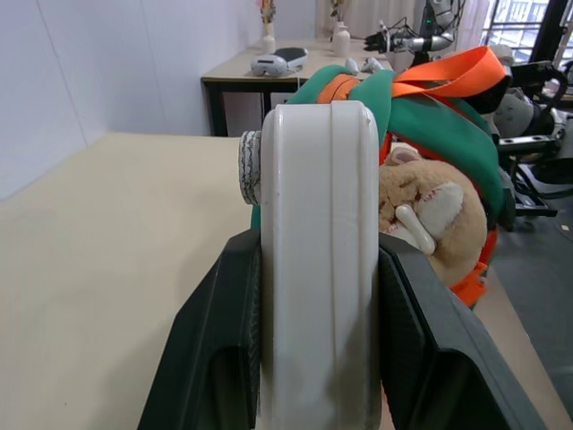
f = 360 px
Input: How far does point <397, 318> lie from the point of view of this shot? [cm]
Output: 6.6
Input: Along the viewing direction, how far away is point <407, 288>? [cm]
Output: 6.5
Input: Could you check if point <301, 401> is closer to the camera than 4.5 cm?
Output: no
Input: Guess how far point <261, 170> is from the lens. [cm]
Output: 8.2
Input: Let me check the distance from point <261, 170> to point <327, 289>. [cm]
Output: 3.1
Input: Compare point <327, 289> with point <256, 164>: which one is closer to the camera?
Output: point <327, 289>
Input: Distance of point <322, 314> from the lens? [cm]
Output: 7.3
